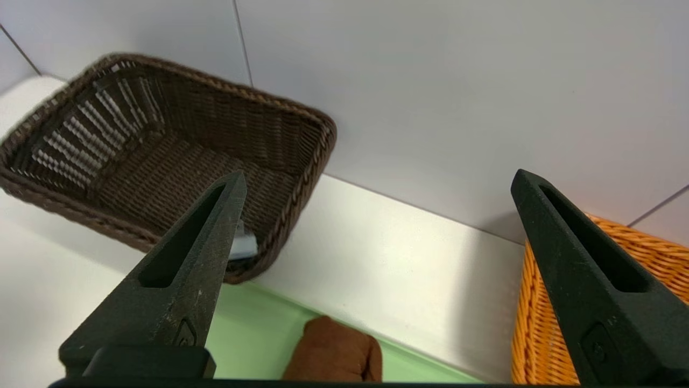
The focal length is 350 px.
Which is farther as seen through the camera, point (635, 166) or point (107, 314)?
point (635, 166)

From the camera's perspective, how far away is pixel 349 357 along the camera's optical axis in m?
0.283

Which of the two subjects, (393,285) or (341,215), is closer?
(393,285)

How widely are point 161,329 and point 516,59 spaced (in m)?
0.281

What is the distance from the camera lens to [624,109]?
0.256 meters

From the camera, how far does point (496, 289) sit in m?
0.383

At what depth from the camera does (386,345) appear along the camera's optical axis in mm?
340

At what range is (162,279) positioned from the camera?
0.079 m

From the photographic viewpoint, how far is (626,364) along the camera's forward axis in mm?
64

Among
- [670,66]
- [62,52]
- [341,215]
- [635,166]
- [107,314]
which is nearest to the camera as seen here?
[107,314]

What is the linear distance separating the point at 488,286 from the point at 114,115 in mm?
485

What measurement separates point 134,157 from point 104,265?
0.144m

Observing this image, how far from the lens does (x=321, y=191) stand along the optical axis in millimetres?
445

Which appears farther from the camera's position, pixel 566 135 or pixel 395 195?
pixel 395 195

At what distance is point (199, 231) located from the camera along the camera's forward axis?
0.298 feet

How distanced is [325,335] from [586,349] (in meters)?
0.244

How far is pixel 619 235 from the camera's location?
327mm

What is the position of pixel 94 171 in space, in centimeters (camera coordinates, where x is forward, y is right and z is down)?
(41.0, -29.9, -3.0)

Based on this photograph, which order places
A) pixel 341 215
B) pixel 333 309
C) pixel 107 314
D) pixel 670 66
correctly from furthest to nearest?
pixel 341 215
pixel 333 309
pixel 670 66
pixel 107 314

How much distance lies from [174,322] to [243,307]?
1.006 feet

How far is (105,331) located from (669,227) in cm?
42.3

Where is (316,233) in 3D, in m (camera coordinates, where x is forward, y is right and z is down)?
(0.411, -0.036, 0.044)

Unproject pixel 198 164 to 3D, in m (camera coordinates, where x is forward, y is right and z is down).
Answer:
(0.442, -0.189, -0.041)
